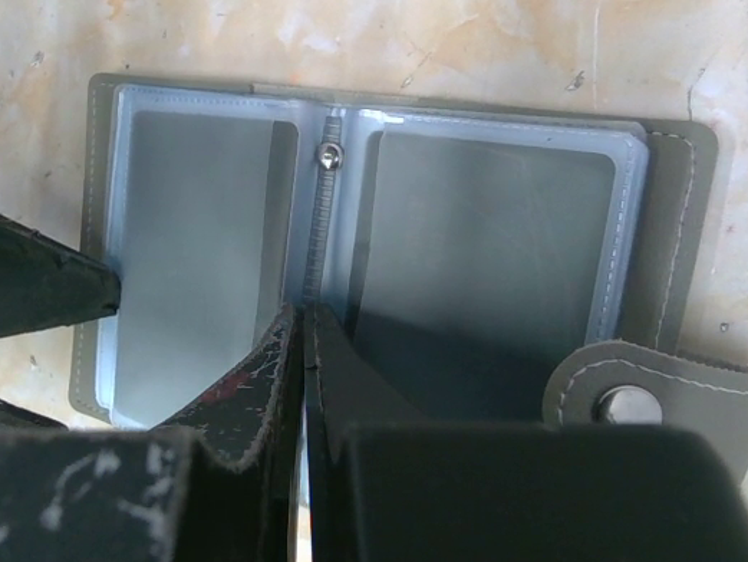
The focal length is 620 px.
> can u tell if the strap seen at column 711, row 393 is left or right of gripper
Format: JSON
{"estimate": "right"}
